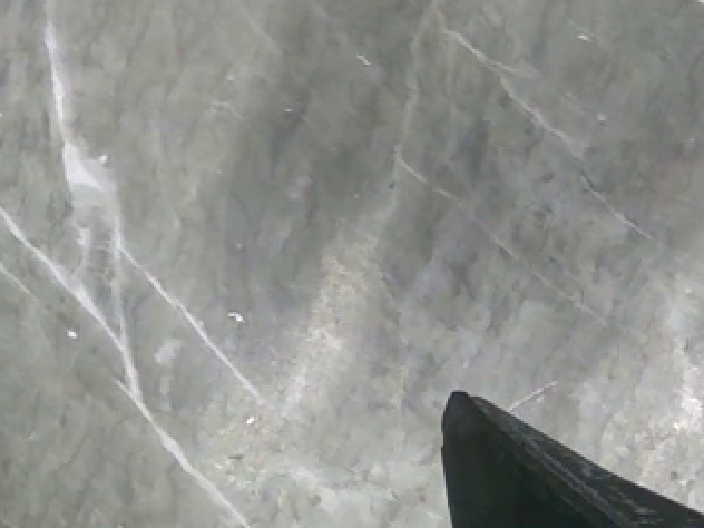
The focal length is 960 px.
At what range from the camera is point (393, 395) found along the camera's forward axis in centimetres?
26.3

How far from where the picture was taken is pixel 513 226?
0.252m

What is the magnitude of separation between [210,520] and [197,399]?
36 millimetres

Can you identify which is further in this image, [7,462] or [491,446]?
[7,462]

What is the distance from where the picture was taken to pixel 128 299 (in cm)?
26.8

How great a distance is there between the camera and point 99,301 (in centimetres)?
26.9

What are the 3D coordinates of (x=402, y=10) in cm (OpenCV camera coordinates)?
(1.1, -6.3, 24.7)

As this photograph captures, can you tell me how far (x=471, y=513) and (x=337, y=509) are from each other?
0.462 feet

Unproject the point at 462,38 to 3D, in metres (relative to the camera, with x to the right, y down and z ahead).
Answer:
(0.026, -0.055, 0.247)

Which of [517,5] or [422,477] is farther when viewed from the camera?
[422,477]

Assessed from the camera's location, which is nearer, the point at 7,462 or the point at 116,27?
the point at 116,27

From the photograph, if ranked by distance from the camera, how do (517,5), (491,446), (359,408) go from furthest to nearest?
1. (359,408)
2. (517,5)
3. (491,446)

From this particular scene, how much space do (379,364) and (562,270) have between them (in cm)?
5.2

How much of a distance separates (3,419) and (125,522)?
49 mm

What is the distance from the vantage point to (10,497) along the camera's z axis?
11.14 inches

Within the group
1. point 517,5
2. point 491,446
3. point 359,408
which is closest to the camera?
point 491,446

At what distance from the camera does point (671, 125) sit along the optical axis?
0.244 m

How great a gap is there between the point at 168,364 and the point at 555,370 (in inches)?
4.12

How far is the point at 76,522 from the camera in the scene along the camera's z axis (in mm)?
281

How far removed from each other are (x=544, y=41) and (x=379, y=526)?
13.5 centimetres

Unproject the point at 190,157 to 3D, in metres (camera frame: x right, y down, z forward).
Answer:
(-0.044, -0.029, 0.260)

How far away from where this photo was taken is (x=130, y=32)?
25.6cm

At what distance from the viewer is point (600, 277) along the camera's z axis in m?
0.251
